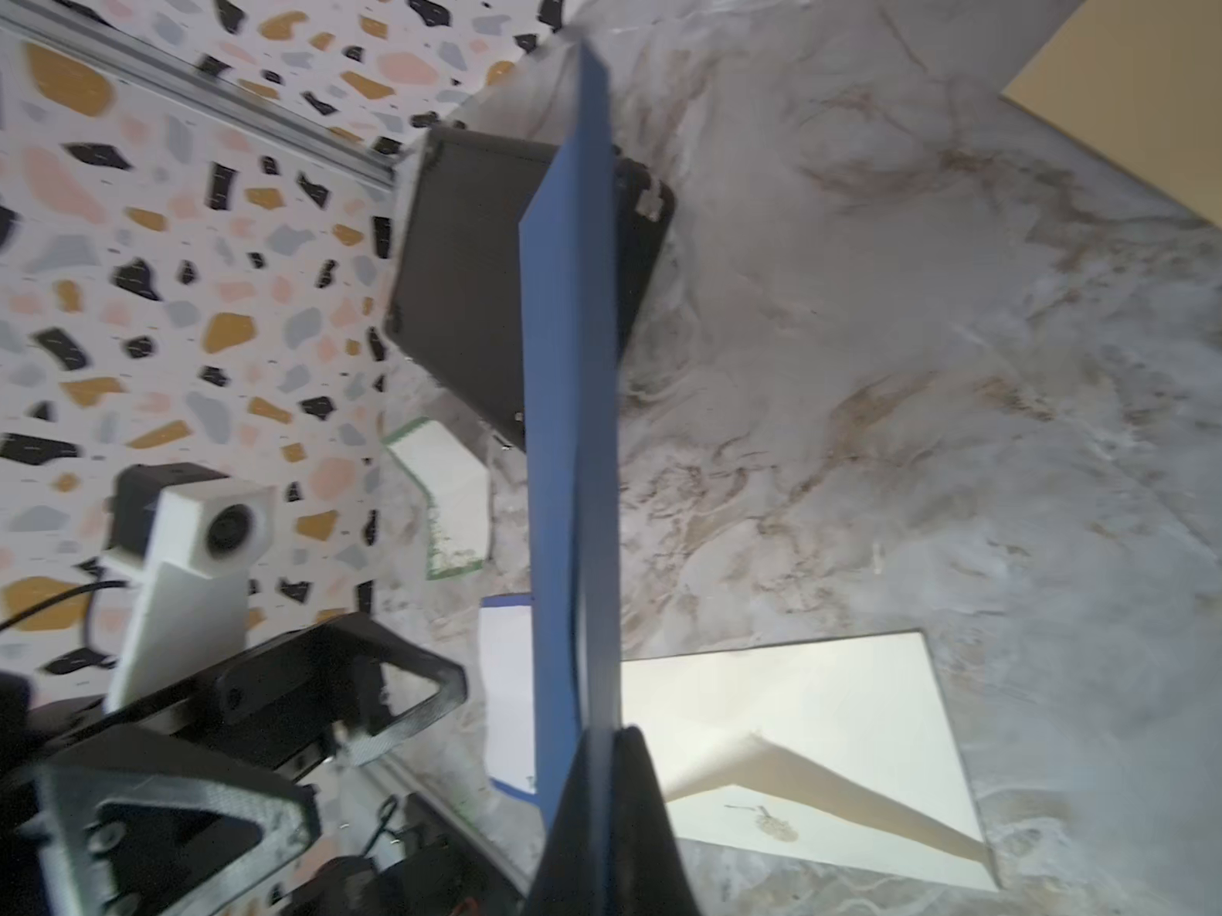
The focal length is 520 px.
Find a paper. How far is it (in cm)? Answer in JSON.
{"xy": [449, 474], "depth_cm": 55.6}
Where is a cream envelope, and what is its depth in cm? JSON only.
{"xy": [799, 738], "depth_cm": 30.3}
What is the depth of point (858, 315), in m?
0.292
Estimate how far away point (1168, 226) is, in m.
0.212
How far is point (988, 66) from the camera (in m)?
0.256
